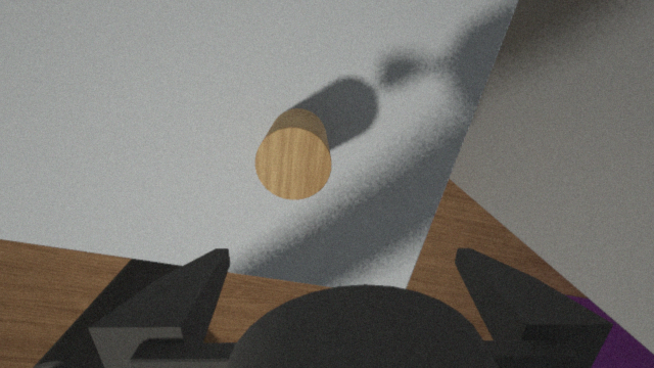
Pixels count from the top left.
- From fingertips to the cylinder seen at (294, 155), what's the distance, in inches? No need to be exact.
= 4
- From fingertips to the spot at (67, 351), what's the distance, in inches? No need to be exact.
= 18
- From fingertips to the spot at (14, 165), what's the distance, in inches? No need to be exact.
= 14
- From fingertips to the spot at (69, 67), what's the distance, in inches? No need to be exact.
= 12
